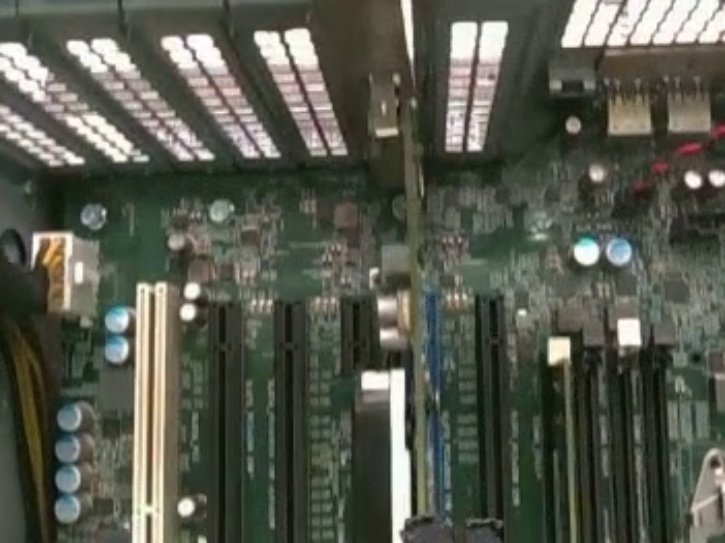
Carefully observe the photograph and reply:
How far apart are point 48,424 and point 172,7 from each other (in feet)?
0.474

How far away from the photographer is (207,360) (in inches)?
9.91

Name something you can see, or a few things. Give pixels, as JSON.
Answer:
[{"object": "gpu", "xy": [405, 422]}]

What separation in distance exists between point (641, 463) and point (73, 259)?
17.7cm

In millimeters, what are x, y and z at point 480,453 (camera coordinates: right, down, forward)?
(35, 54, 239)

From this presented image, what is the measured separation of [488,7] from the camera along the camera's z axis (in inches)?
6.24

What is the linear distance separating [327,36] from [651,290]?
13.3 cm

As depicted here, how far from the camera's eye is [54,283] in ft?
0.775

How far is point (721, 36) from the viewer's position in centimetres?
21.4

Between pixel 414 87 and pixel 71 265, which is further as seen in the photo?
pixel 71 265

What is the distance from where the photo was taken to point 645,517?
0.232 m

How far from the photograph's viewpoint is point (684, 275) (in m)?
0.245

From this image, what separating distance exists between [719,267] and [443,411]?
0.096m

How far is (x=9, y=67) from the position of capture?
18.5 centimetres

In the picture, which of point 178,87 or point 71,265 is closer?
point 178,87

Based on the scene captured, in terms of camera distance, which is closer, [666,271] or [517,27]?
[517,27]

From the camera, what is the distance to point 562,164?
0.255 meters

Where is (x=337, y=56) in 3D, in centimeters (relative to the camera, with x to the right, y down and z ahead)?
(-0.5, -4.7, 18.0)
